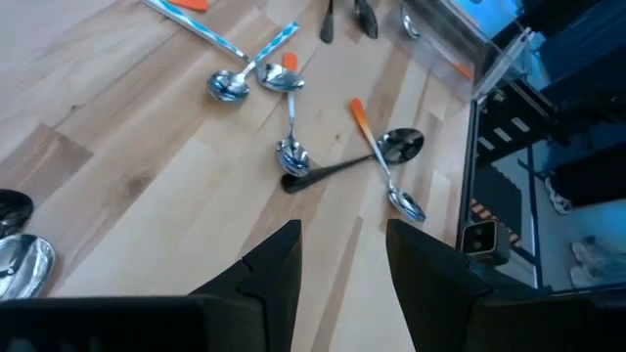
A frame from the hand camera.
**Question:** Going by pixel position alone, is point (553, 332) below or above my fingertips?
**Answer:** below

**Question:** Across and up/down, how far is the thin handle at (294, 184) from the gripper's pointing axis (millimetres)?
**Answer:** 32 millimetres to the left, 55 millimetres down

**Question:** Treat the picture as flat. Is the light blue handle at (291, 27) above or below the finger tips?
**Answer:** above

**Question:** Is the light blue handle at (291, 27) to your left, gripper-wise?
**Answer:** yes

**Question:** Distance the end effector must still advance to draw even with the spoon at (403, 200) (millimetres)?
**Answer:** 240 millimetres

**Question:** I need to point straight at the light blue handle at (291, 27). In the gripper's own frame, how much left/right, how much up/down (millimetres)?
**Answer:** 42 millimetres to the left, 99 millimetres up

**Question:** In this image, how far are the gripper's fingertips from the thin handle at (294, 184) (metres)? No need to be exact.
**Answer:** 0.20 metres

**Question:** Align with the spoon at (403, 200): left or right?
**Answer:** right

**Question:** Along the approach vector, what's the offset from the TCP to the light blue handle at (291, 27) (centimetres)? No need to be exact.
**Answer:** 34 centimetres

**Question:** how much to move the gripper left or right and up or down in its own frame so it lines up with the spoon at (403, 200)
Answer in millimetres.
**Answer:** 90 millimetres to the right, 93 millimetres down

